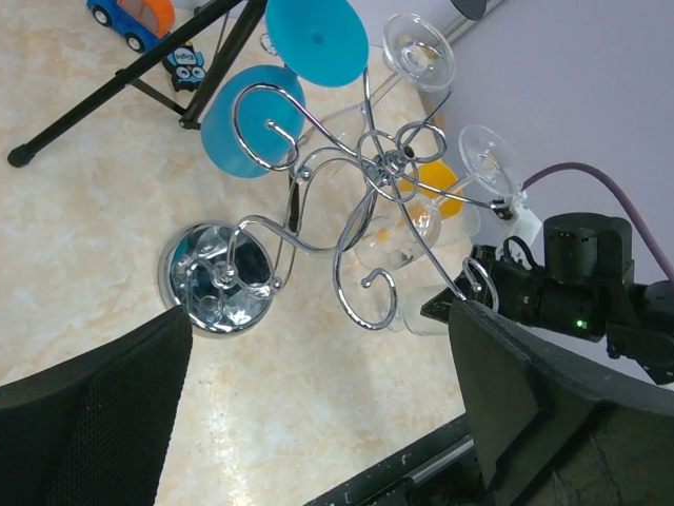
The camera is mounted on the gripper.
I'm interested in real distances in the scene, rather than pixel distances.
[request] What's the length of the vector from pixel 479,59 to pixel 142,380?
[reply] About 96.3 cm
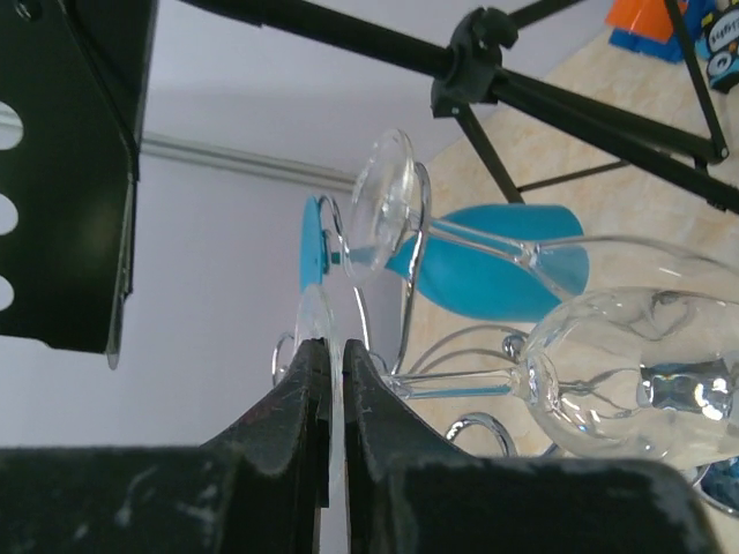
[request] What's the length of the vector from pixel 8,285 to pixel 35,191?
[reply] About 5.4 cm
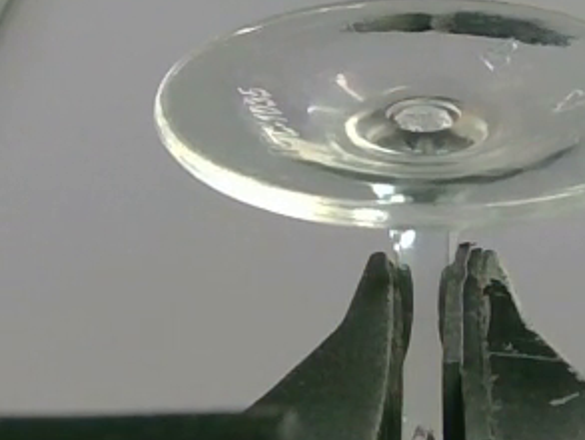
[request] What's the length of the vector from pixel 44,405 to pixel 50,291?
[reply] About 9.7 cm
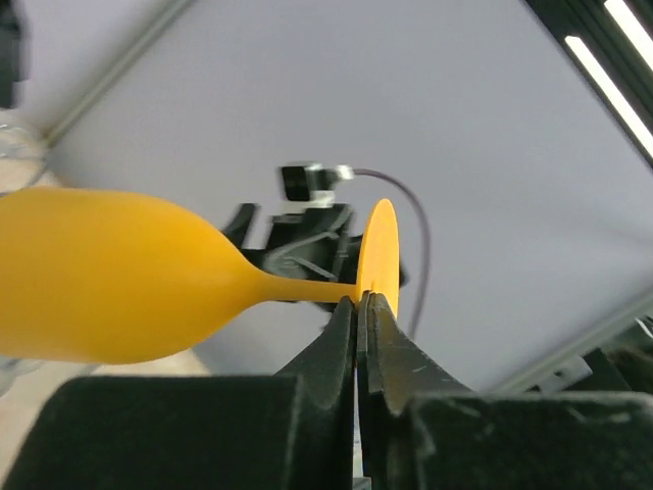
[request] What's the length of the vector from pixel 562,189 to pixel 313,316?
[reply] About 56.1 cm
